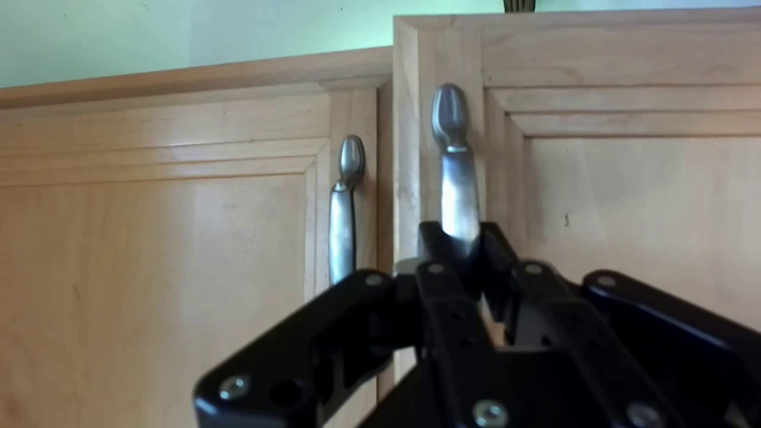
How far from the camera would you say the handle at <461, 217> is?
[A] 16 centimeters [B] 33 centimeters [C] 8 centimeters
[A]

